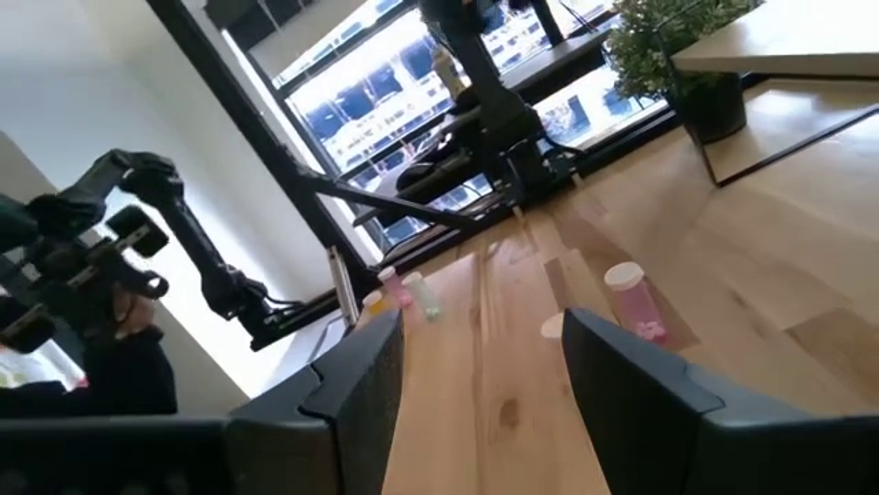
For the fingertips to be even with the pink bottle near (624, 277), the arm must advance 0.203 meters.
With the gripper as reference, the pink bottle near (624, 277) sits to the right.
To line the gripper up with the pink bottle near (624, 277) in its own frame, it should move 0.117 meters right and 0.079 meters down.
